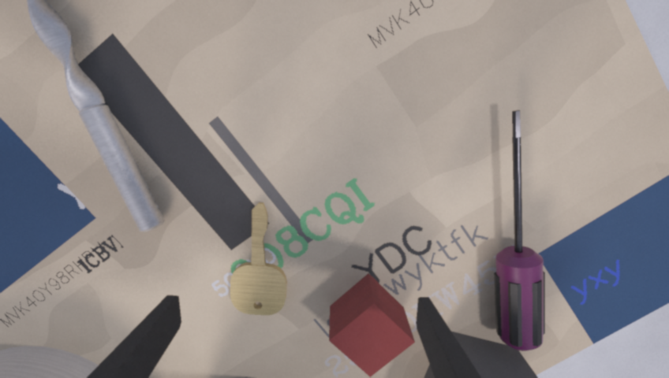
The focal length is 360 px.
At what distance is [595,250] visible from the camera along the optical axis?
159 millimetres

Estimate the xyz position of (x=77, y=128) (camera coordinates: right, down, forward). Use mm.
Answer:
(-105, -25, 146)

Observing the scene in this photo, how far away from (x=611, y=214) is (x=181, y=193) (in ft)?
0.61

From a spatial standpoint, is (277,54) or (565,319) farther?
(565,319)

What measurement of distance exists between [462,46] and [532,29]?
27mm

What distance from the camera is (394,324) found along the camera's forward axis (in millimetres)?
141

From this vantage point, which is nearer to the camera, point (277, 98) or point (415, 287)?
point (277, 98)

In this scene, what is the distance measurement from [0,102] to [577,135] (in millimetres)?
234

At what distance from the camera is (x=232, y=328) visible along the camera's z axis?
6.69 inches

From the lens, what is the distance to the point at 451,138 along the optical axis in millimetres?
146

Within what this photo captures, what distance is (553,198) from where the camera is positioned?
15.3 cm

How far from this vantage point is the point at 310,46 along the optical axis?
5.41 inches

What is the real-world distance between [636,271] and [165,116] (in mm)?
216

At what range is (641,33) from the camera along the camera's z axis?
0.14m

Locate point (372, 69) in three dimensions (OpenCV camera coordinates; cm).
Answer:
(1.5, -4.7, 13.9)

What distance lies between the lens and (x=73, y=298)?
16.6 centimetres
